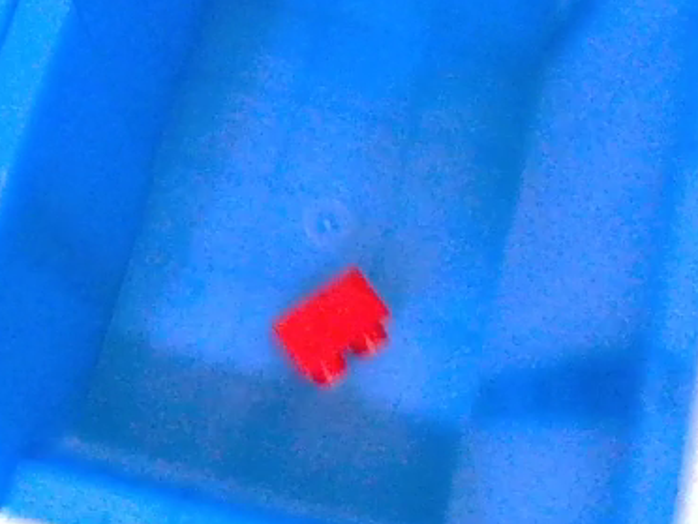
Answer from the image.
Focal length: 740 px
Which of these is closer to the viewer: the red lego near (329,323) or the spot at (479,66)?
red lego near (329,323)
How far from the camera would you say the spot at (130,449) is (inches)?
9.2
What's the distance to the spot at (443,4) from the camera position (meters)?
0.280
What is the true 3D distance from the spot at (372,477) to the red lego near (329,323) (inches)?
2.2
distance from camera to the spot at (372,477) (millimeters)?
240
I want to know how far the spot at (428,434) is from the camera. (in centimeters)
24.5
